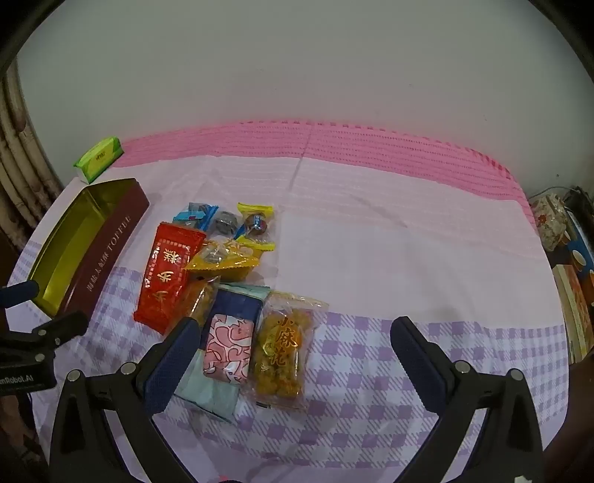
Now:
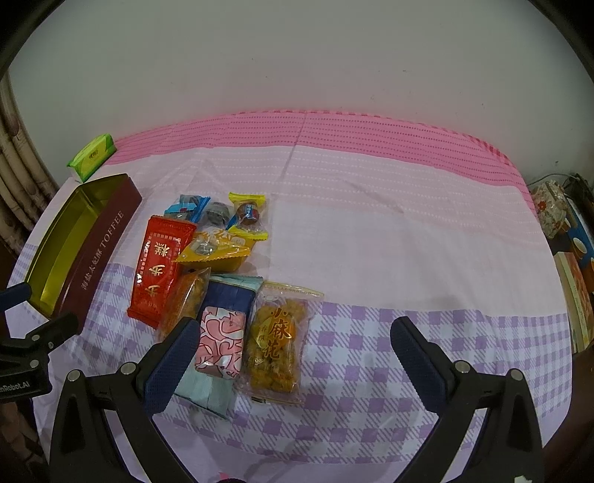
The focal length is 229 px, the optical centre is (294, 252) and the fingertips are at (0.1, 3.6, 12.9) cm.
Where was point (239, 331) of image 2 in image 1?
[247, 339]
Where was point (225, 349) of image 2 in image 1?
[233, 355]
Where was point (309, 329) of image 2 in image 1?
[314, 338]
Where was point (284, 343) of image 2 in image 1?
[290, 350]
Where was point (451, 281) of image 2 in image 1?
[451, 292]
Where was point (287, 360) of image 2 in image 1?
[292, 367]
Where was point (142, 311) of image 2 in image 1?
[149, 315]
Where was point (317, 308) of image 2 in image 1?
[322, 318]
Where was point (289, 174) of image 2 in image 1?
[296, 185]
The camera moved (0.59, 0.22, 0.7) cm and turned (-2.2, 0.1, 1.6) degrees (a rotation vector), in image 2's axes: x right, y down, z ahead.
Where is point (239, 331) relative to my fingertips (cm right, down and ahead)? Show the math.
Match in image 1: (247, 339)
Lens distortion: small
With the camera's turn undone = (247, 339) rotated by (2.2, -0.1, -1.6) degrees = (250, 330)
Disparity in x = 250 - 239 = 11 px
Pixels from centre = 250 - 294 = -44 px
Depth = (focal length × move right - pixels from centre × move ahead) / disparity = (229 × 0.59 - (-44) × 0.7) / 11 = (135.11 - (-30.8)) / 11 = 165.91 / 11 = 15.1 cm
Right of the camera ≈ -3.9 cm
Down from the camera ≈ 5.6 cm
Offset = (right, down, depth) - fingertips = (-3.9, 5.6, 15.1) - (0.1, 3.6, 12.9) = (-4.0, 2.0, 2.2) cm
Would the fingertips close on that exact spot? no
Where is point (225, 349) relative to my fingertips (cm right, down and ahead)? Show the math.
Match in image 1: (233, 355)
Lens distortion: too large to triangulate
Depth ≈ 13.5 cm
Right of the camera ≈ -4.5 cm
Down from the camera ≈ 6.4 cm
Offset = (right, down, depth) - fingertips = (-4.5, 6.4, 13.5) - (0.1, 3.6, 12.9) = (-4.6, 2.8, 0.6) cm
Would the fingertips close on that exact spot? no
